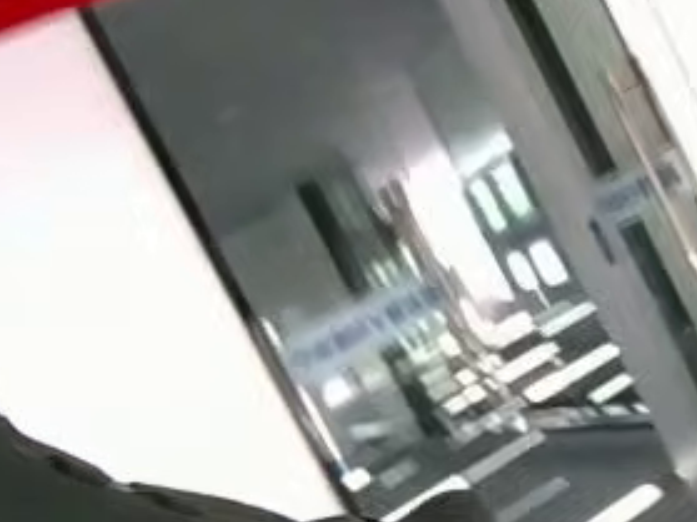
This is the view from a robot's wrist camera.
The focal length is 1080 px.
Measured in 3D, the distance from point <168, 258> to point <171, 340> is 0.24 metres.
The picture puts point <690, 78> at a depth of 3.29 metres.
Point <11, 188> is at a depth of 3.28 metres.
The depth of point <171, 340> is 3.32 metres.
